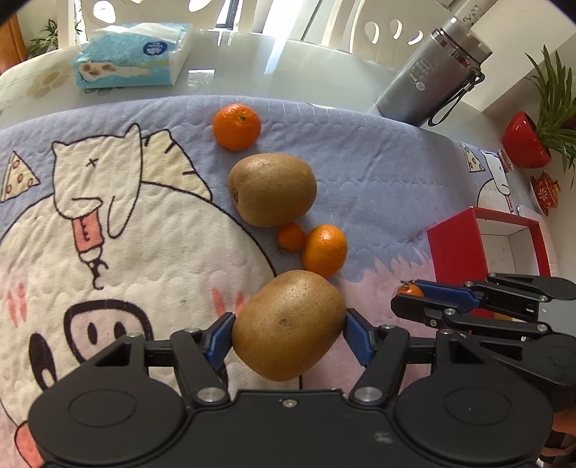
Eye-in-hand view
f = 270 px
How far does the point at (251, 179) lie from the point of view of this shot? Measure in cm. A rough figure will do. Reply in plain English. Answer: The point at (251, 179) sits 17 cm from the camera.
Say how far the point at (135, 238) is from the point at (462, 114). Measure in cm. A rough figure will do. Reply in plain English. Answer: As the crow flies, the point at (135, 238) to the point at (462, 114) is 66 cm.
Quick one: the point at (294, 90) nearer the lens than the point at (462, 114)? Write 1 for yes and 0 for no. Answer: 1
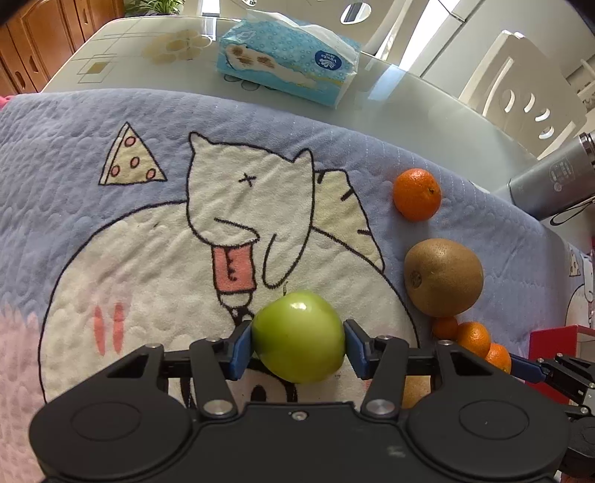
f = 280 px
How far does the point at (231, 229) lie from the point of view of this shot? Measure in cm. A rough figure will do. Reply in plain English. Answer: The point at (231, 229) sits 18 cm from the camera.
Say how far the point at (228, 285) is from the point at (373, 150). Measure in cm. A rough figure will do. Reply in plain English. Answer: As the crow flies, the point at (228, 285) to the point at (373, 150) is 16 cm.
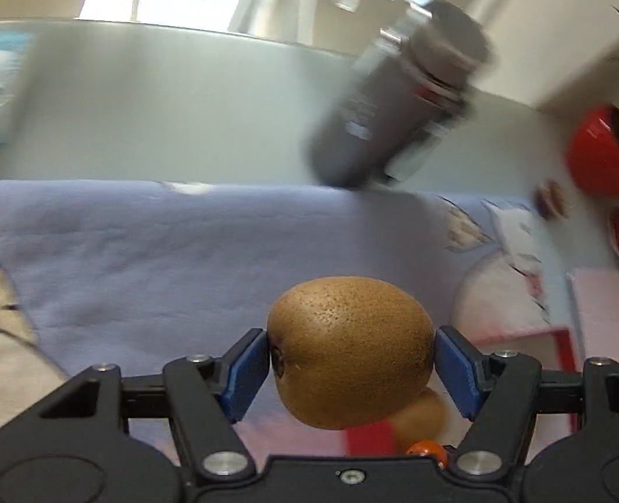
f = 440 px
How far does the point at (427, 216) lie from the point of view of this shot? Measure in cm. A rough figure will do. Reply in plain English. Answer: The point at (427, 216) sits 40 cm from the camera.
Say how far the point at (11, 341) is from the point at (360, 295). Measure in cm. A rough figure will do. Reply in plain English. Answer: As the crow flies, the point at (11, 341) to the point at (360, 295) is 25 cm.
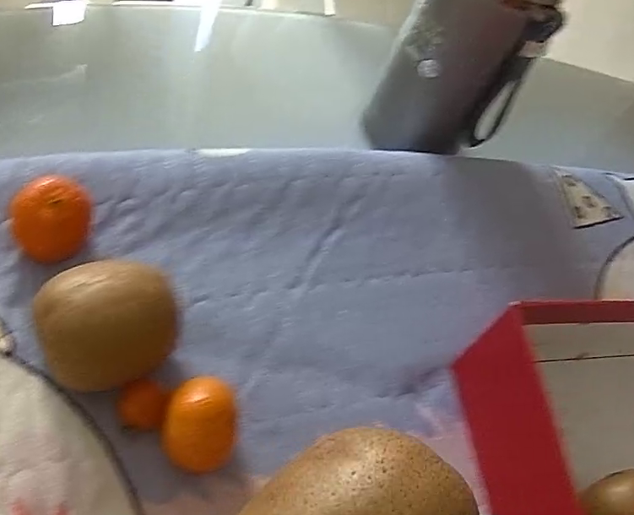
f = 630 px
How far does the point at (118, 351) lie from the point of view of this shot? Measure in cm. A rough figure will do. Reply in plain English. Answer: The point at (118, 351) sits 25 cm from the camera.
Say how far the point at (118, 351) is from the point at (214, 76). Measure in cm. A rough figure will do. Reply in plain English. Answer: As the crow flies, the point at (118, 351) to the point at (214, 76) is 27 cm.
